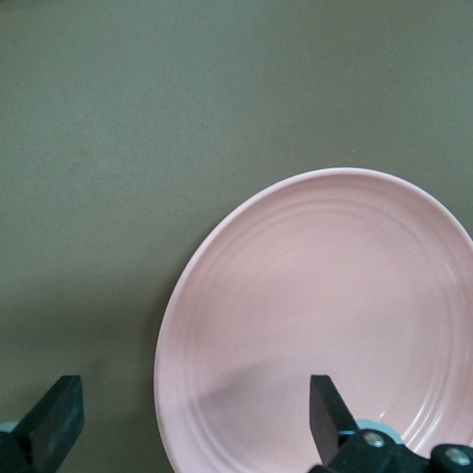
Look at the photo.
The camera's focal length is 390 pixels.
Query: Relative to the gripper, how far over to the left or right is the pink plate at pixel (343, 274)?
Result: 79 millimeters to the right
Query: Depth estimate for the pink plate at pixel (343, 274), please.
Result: 219 millimeters
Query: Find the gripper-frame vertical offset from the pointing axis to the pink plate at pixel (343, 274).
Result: 37 millimeters up
